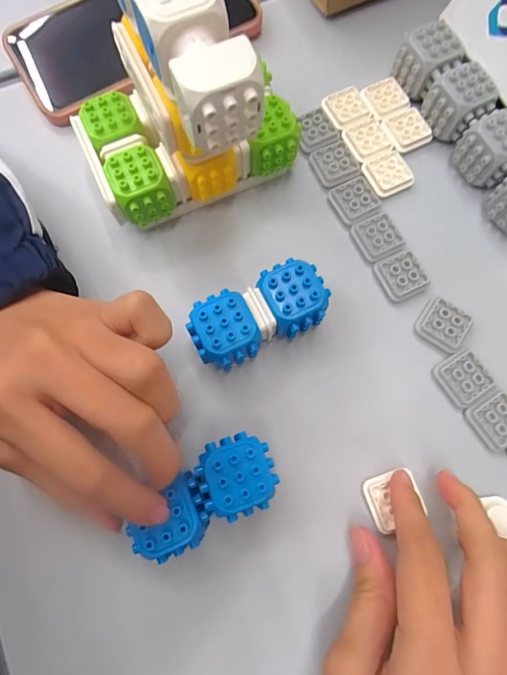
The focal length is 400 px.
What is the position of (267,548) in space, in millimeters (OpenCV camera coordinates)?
(8, 113, 215)

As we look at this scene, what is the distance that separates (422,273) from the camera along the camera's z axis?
24.2 cm

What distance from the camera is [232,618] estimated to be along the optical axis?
205mm

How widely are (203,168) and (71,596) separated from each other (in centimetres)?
23.6

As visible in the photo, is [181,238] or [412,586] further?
[181,238]

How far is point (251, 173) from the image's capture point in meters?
0.249

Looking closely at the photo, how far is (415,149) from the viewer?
27.0 cm

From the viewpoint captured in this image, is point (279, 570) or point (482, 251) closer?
point (279, 570)

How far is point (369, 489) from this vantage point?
213mm

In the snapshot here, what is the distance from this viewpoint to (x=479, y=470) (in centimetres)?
22.1

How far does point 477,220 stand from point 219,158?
0.170m

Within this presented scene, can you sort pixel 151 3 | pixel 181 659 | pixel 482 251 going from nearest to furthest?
pixel 151 3
pixel 181 659
pixel 482 251

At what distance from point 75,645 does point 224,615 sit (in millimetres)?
75

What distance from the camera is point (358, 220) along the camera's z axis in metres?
0.251

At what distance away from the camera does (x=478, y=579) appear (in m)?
0.160

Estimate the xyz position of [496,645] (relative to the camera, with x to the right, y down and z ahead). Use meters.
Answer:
(0.088, 0.111, 0.145)

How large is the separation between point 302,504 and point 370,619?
0.060 meters

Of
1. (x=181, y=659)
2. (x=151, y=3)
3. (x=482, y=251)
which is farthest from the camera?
(x=482, y=251)

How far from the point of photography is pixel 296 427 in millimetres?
228

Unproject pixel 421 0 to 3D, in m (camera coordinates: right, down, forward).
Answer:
(0.132, -0.264, 0.313)

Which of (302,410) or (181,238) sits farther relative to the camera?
(181,238)

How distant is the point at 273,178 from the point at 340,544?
0.733 feet

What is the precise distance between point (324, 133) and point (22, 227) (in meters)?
0.192
